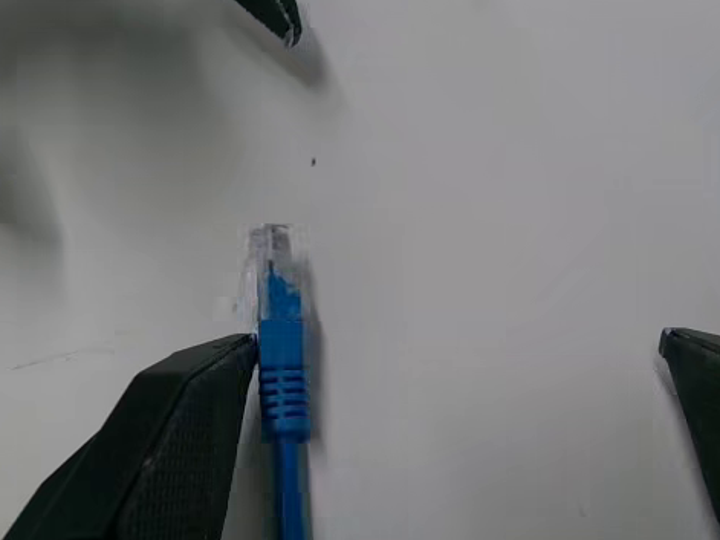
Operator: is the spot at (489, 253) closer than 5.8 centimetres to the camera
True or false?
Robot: False
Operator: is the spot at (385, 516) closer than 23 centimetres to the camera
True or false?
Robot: True
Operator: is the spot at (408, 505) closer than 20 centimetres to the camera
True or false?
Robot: True
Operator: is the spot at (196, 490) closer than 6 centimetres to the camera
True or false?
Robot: False
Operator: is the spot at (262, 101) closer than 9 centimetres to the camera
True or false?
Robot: False
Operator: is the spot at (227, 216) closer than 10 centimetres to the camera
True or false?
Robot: False
